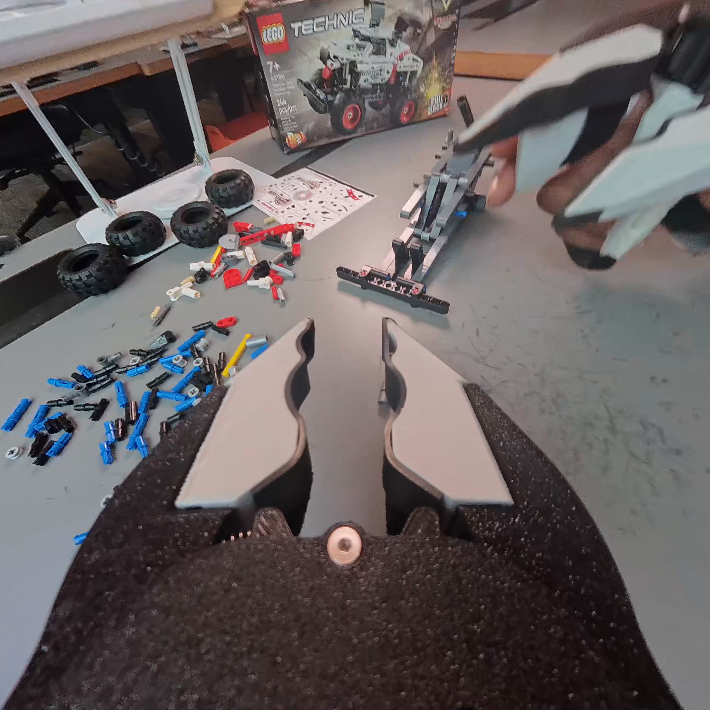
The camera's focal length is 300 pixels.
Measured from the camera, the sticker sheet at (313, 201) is 35.6 centimetres away.
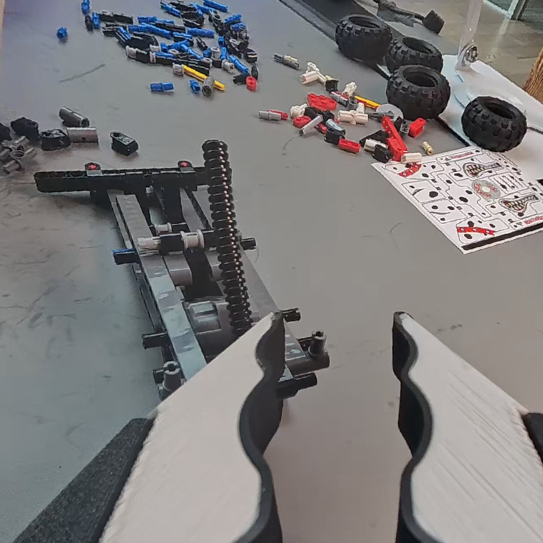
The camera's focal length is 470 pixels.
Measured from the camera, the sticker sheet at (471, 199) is 35.2 centimetres away.
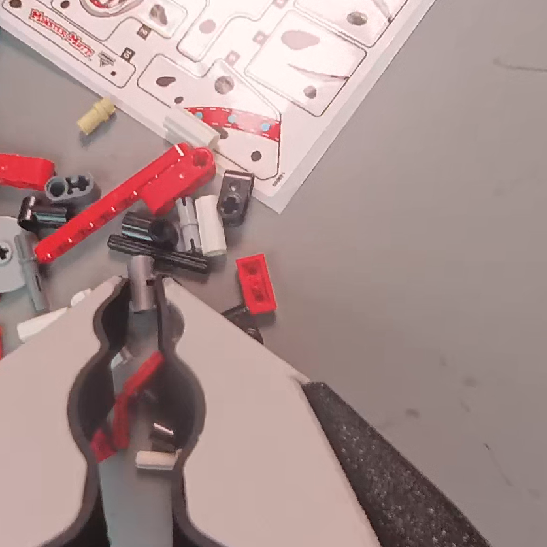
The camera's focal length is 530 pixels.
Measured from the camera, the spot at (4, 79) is 16.6 centimetres away.
